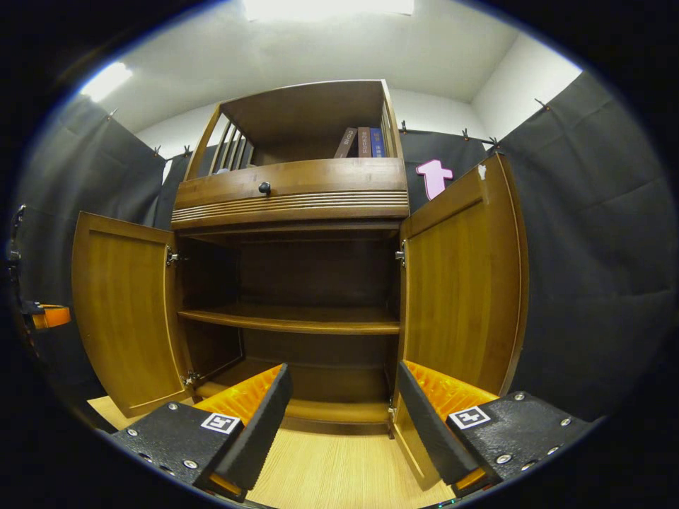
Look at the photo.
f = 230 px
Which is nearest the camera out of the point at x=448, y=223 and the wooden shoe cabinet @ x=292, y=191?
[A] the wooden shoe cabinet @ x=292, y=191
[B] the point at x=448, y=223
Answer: [B]
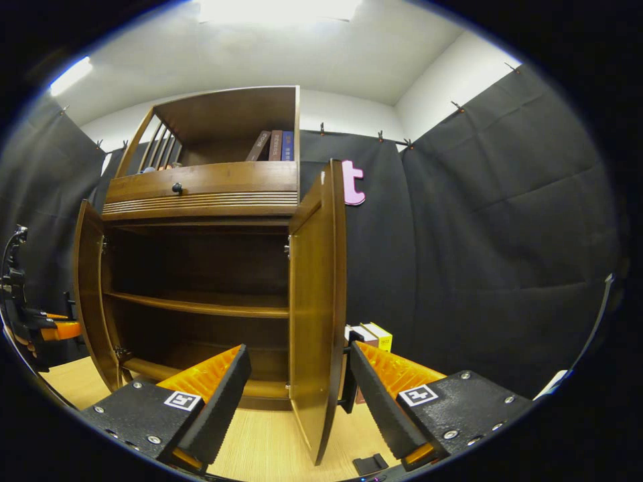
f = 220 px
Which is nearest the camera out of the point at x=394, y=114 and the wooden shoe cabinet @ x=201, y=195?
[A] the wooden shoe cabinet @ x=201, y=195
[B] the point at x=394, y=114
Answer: [A]
